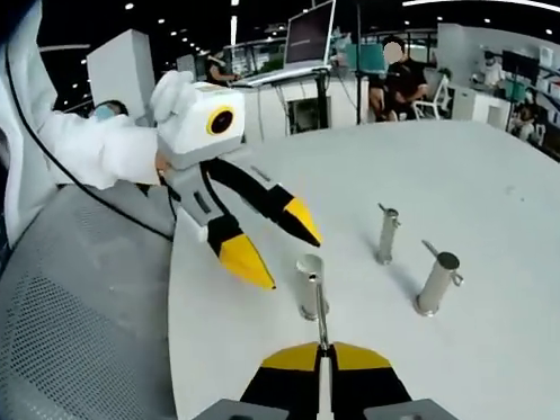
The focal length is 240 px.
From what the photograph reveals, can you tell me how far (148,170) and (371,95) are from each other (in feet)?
7.58

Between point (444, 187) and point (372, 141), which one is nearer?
point (444, 187)

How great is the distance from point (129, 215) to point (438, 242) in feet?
1.33

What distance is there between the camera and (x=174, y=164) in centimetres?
19.1

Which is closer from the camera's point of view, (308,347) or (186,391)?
(308,347)

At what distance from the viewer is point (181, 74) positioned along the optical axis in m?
0.17

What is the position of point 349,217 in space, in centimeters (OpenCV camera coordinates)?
(9.1, 1.0, 30.2)

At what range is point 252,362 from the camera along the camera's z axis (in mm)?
169

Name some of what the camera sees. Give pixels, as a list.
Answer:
- mesh chair (62, 334)
- cotter pin (321, 312)

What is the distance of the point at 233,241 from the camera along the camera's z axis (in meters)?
0.18

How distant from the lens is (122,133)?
0.713 feet

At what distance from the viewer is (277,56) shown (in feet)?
13.89

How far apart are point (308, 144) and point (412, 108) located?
1882 mm

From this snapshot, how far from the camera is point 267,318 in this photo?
203 millimetres

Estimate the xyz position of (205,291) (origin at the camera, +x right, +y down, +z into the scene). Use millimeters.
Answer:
(-83, 85, 241)

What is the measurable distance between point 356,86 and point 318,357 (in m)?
2.21

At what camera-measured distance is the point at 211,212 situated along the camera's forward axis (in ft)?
0.62

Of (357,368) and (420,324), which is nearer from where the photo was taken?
(357,368)
